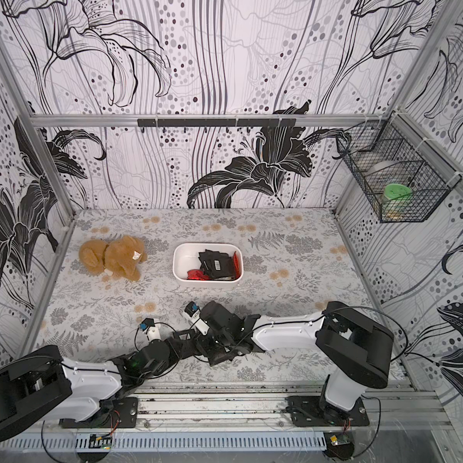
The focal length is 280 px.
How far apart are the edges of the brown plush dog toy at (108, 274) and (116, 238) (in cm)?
13.3
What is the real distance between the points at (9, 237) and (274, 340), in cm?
80.8
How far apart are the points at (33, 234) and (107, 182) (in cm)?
34.1
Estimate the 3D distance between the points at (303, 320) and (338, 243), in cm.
71.1
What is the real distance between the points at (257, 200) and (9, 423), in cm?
108.7
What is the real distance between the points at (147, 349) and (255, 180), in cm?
79.1
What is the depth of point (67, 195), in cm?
119.3
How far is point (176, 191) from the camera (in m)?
1.201
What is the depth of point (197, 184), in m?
1.178
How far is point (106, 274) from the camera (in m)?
1.035
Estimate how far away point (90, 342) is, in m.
0.881
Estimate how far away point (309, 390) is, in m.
0.807
